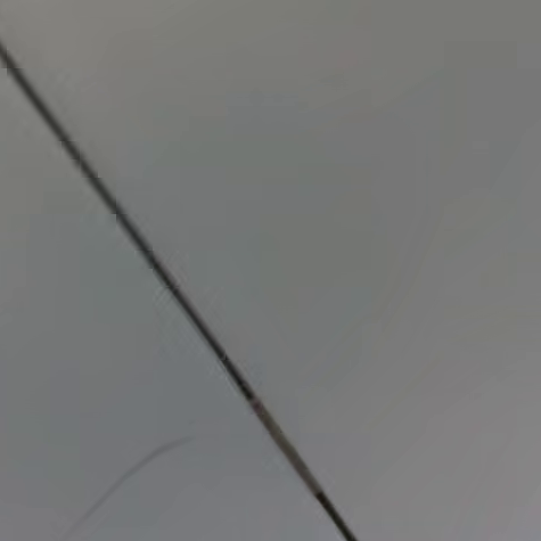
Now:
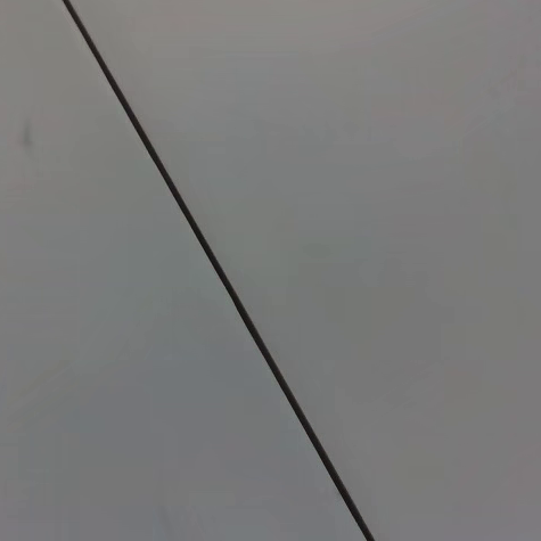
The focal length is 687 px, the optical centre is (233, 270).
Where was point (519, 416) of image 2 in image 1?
[336, 157]
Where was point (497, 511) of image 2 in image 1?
[315, 260]
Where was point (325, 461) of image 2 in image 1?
[128, 229]
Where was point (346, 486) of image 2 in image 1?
[155, 253]
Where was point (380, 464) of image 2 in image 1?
[191, 224]
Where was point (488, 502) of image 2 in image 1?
[305, 252]
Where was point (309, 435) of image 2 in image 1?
[108, 202]
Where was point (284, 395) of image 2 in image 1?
[74, 158]
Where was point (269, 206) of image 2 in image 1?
out of view
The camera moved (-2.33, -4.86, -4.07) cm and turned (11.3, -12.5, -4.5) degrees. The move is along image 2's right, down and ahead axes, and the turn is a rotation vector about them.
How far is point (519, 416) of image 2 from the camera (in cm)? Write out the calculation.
In image 1: (336, 157)
Lens distortion: small
Corrected for the turn = (336, 157) rotated by (-11.3, 12.5, 4.5) degrees = (499, 306)
Parallax in y = 306 − 416 = -110 px
Pixels from centre = 306 − 270 = 36 px
Depth = (focal length × move down − pixels from centre × move ahead) / parallax = (687 × (-4.86) − 36 × (-4.07)) / (-110) = (-3338.82 − (-146.52)) / (-110) = -3192.3 / (-110) = 29.0 cm
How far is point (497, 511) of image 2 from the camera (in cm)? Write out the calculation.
In image 1: (315, 260)
Lens distortion: small
Corrected for the turn = (315, 260) rotated by (-11.3, 12.5, 4.5) degrees = (472, 414)
Parallax in y = 414 − 511 = -97 px
Pixels from centre = 414 − 270 = 144 px
Depth = (focal length × move down − pixels from centre × move ahead) / parallax = (687 × (-4.86) − 144 × (-4.07)) / (-97) = (-3338.82 − (-586.08)) / (-97) = -2752.74 / (-97) = 28.4 cm
